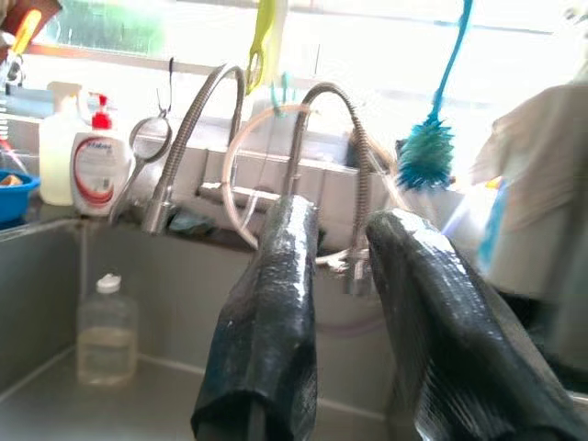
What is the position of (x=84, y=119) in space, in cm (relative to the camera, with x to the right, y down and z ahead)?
(-33.6, -15.2, 58.4)

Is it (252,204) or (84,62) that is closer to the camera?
(252,204)

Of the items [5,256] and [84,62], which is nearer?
[5,256]

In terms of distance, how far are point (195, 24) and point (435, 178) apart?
1.584 ft

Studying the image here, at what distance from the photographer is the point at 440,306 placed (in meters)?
0.060

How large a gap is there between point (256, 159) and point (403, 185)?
25.3 cm

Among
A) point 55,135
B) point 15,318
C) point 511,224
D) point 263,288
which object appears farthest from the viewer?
point 55,135

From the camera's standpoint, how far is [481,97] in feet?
1.765

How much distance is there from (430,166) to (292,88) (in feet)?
0.850

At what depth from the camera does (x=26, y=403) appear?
1.611 feet

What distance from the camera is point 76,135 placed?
1.839ft

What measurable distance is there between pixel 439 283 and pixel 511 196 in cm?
39.0

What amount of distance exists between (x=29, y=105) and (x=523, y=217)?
0.813 metres

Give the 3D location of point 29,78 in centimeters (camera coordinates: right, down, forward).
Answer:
(-47.9, -24.7, 66.3)

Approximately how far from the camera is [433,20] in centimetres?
52.3

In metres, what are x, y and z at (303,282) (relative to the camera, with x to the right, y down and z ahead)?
(0.001, 0.011, 0.063)

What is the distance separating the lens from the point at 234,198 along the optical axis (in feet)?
1.777

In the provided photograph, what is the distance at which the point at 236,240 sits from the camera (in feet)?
1.841

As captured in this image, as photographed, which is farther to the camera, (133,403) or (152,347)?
(152,347)

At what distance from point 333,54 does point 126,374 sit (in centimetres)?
60.0

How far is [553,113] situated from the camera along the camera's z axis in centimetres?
37.3

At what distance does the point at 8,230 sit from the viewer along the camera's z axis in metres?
0.467

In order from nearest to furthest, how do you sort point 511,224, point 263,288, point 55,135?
1. point 263,288
2. point 511,224
3. point 55,135
